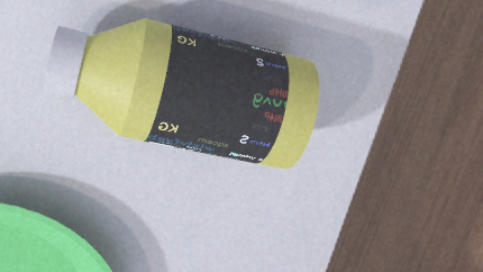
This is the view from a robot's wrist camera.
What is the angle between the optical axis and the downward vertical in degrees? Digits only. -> 28
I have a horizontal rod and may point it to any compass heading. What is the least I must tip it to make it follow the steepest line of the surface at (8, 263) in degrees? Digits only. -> 0
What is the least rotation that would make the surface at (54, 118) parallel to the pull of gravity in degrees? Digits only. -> 90
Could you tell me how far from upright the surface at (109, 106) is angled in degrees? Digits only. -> 53
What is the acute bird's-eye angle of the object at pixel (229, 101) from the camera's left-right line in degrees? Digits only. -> 18
